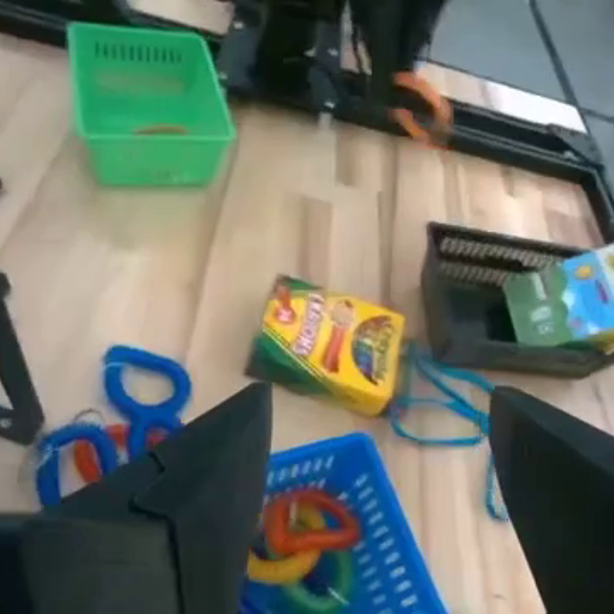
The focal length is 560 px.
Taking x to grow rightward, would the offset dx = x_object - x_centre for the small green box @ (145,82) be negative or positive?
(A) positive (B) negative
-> (B)
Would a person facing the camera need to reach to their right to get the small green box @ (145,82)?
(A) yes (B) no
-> (A)
